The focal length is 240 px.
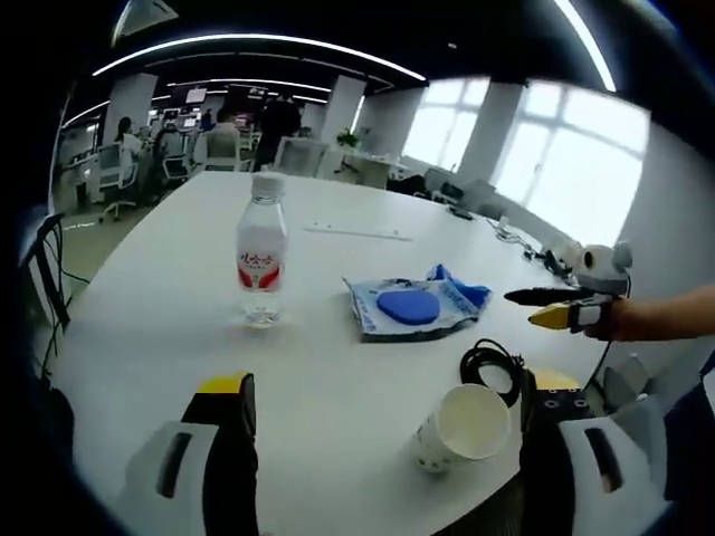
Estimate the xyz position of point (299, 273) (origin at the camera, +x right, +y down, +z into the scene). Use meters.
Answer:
(-0.134, -0.003, 0.378)

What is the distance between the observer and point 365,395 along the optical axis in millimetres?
228

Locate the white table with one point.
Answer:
(167, 278)

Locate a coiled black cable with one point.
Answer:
[492,359]

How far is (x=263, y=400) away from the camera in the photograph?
0.184 metres

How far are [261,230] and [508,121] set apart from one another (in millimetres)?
3277

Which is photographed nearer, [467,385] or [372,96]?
[467,385]

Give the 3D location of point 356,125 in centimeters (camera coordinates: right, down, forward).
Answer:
(-63.8, -401.0, 541.9)

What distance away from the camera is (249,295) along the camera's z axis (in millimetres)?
224

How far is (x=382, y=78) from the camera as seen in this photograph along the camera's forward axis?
3.976m

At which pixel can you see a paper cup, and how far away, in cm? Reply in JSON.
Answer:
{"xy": [464, 429], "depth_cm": 17.5}

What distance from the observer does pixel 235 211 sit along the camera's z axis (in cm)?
50.2

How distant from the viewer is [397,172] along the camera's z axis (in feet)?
10.165

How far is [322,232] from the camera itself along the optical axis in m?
0.533

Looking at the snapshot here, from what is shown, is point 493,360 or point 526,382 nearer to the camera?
point 526,382

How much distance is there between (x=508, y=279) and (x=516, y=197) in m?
2.234

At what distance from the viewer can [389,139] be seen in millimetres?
4707

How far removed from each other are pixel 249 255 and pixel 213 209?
442 millimetres

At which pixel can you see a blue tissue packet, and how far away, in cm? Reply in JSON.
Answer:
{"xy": [461, 293], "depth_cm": 44.2}

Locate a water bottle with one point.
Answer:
[260,265]

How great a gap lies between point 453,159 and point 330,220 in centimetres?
331.8

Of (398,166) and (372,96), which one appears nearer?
(398,166)
